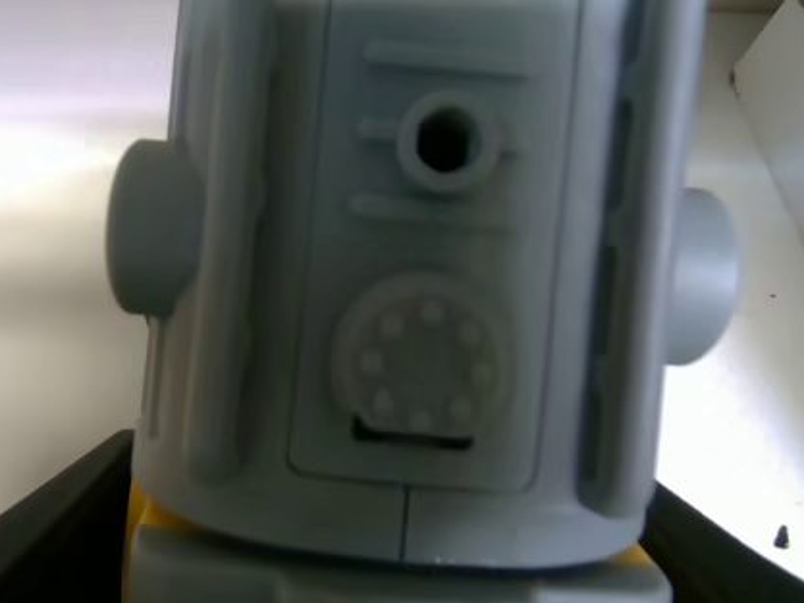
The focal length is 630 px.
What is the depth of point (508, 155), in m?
0.056
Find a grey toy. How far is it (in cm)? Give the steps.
Position in the image: (423, 262)
Endpoints: (112, 284), (735, 284)
Size in the image = 735 − 112 = 623 px
Actual size ≈ 6.0 cm
Distance from the camera = focal length × actual size / size in the image = 630 × 6.0 / 623 = 6.1 cm
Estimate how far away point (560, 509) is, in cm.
5.5
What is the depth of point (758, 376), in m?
0.131
